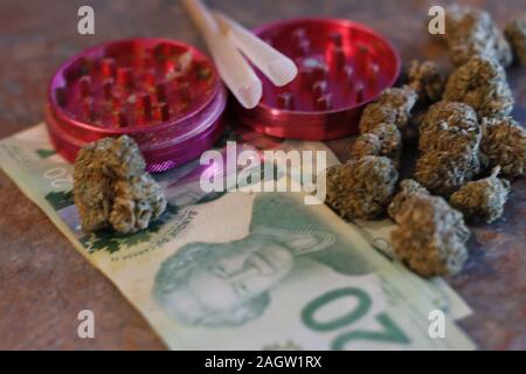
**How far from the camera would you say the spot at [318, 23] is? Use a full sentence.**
The depth at the spot at [318, 23] is 15.2 inches.

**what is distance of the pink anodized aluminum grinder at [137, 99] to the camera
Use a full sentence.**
As far as I can tell, the pink anodized aluminum grinder at [137, 99] is 14.1 inches from the camera.

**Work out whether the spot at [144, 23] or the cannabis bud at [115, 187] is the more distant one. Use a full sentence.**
Depth comparison of the spot at [144, 23] and the cannabis bud at [115, 187]: the farther is the spot at [144, 23].

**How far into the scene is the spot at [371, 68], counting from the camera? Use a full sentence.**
The estimated depth of the spot at [371, 68] from the camera is 14.5 inches.

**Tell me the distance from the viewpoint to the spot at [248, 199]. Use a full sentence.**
The spot at [248, 199] sits 12.9 inches from the camera.

